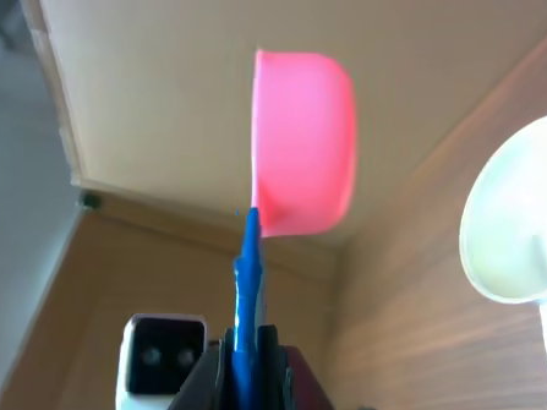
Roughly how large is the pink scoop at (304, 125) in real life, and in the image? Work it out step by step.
Physical size ≈ 6.0 cm
Edges: (304, 53), (304, 234)
Apparent size = 234 - 53 = 181 px
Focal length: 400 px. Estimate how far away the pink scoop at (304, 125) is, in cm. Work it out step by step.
Depth = focal length * physical size / apparent size = 400 * 6.0 / 181 = 13.3 cm
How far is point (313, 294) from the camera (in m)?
1.117
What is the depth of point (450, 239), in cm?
61.9
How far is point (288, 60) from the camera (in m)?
0.129
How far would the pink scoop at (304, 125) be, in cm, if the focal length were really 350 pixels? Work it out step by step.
Depth = focal length * physical size / apparent size = 350 * 6.0 / 181 = 11.6 cm
